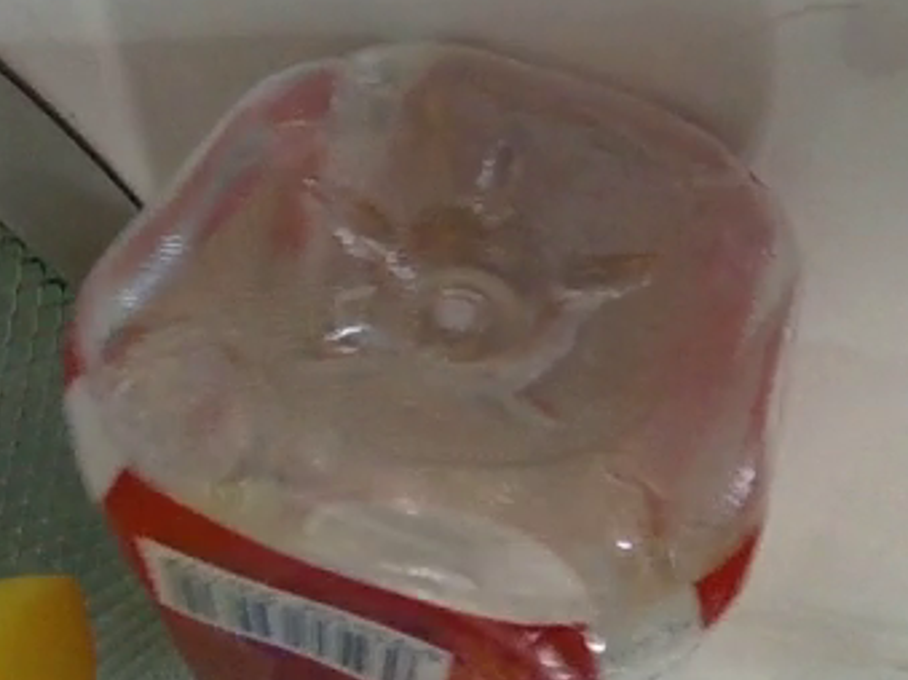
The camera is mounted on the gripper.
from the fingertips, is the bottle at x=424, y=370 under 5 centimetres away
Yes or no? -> Yes
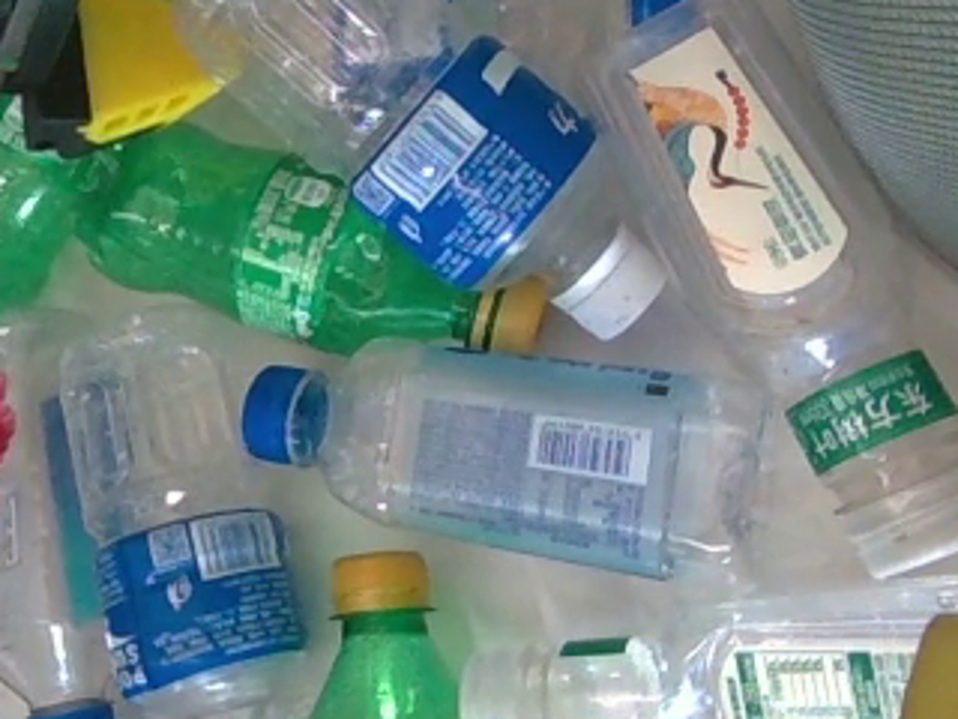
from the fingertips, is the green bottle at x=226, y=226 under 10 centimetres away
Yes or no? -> No
